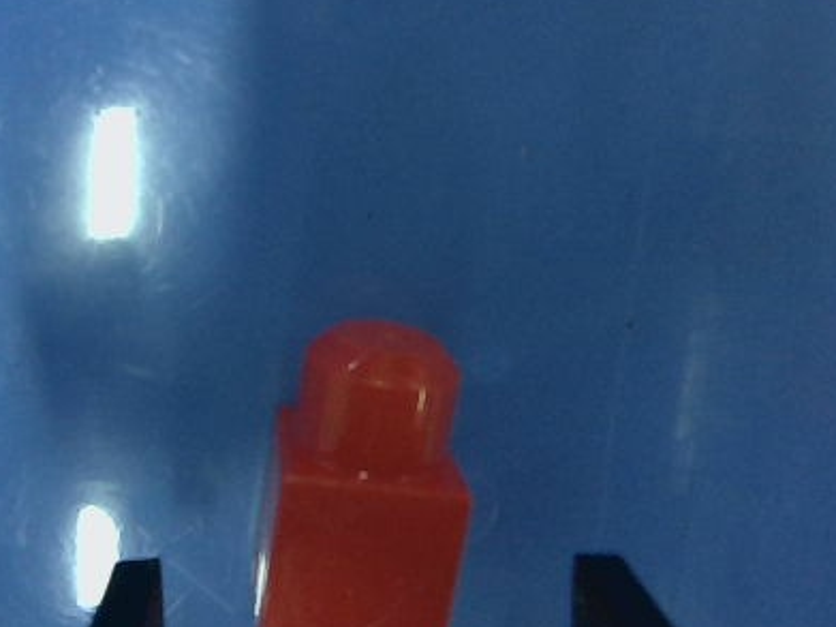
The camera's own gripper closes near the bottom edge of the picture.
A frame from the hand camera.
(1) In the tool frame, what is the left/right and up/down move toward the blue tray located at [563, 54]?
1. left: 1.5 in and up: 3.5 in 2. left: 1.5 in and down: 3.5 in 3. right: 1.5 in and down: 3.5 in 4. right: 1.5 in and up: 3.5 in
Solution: 4
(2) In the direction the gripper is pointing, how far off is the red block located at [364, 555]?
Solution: 0.3 in
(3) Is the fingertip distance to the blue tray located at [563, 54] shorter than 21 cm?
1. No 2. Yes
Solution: 2
